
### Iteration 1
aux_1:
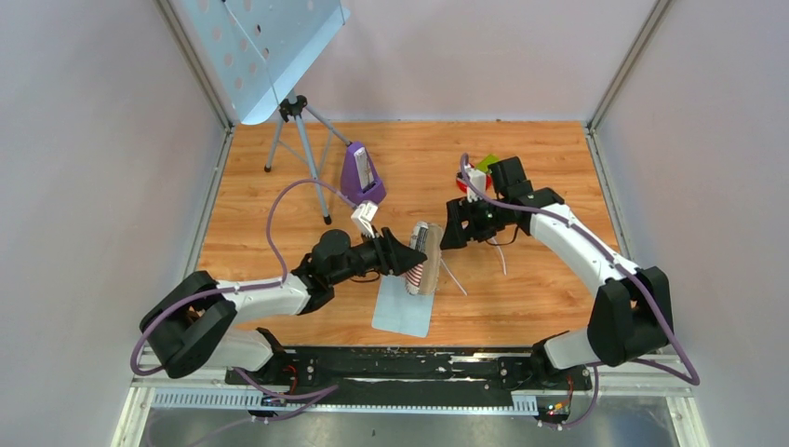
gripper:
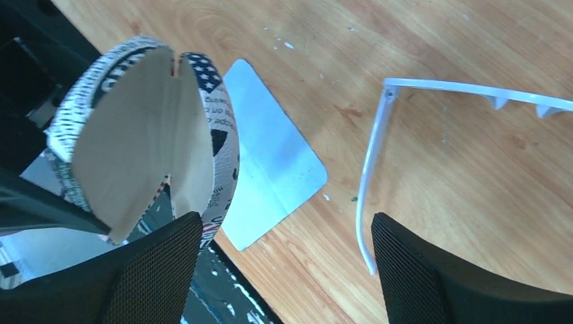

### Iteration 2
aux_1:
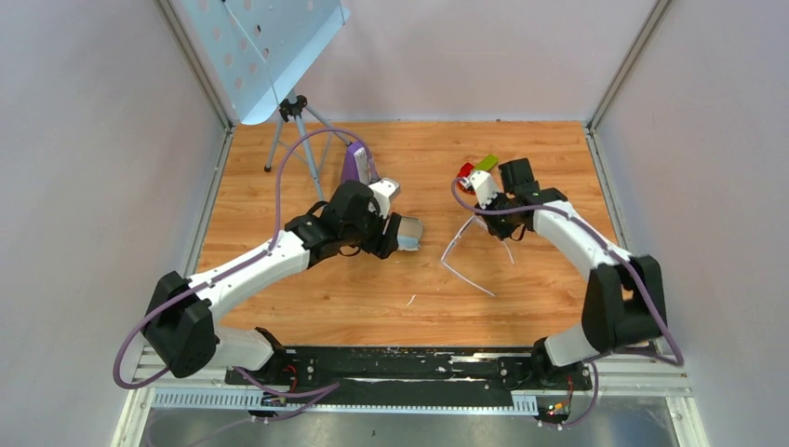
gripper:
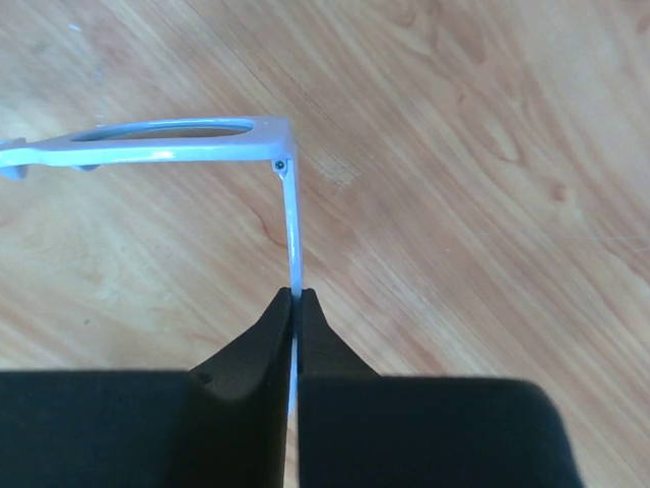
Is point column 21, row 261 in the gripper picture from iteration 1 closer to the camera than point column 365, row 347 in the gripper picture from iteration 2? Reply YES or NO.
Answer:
NO.
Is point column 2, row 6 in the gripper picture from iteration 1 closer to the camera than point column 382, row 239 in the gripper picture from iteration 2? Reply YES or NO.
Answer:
YES.
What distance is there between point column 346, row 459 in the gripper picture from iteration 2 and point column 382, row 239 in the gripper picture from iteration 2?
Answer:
~0.198 metres.
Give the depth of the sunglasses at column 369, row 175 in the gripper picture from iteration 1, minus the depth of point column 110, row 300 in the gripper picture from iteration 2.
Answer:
0.041 metres.
